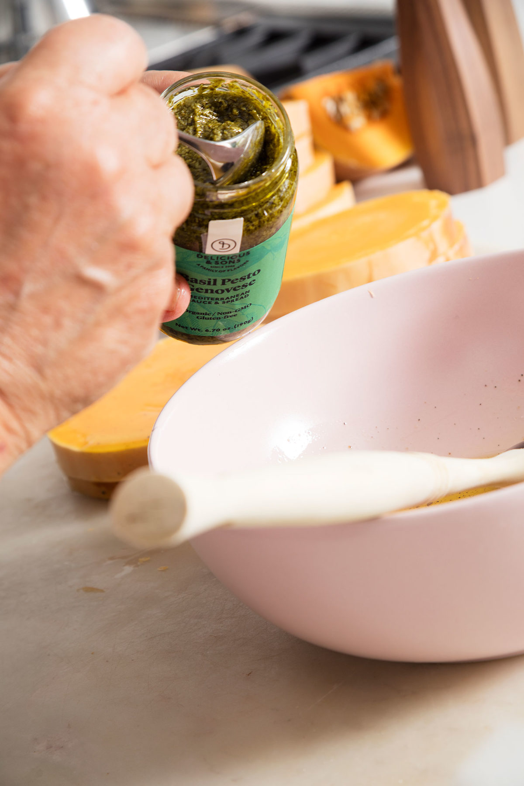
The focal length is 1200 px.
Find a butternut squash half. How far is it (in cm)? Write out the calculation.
Position in the image: (124, 419)
Edge pixels: (69, 483), (191, 345)
Span in the image = √((191 − 69)² + (483 − 345)²) = 184 px
Real span ≈ 9.7 cm
Distance = focal length × real span ÷ span in the image = 1200 × 9.7 ÷ 184 = 63.3 cm
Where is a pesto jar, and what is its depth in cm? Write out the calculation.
Position in the image: (235, 211)
Edge pixels: (228, 340), (235, 74)
Span in the image = √((235 − 228)² + (340 − 74)²) = 266 px
Real span ≈ 10.9 cm
Distance = focal length × real span ÷ span in the image = 1200 × 10.9 ÷ 266 = 49.2 cm
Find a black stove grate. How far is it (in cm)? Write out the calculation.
Position in the image: (293, 47)
Edge pixels: (149, 66), (394, 38)
Span in the image = √((394 − 149)² + (66 − 38)²) = 247 px
Real span ≈ 24.7 cm
Distance = focal length × real span ÷ span in the image = 1200 × 24.7 ÷ 247 = 120.0 cm
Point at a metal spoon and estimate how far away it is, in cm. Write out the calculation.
Position in the image: (229, 153)
Edge pixels: (200, 156), (262, 145)
Span in the image = √((262 − 200)² + (156 − 145)²) = 63 px
Real span ≈ 2.5 cm
Distance = focal length × real span ÷ span in the image = 1200 × 2.5 ÷ 63 = 47.6 cm
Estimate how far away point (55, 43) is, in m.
0.433
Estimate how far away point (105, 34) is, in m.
0.436
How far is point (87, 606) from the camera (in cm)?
54.9
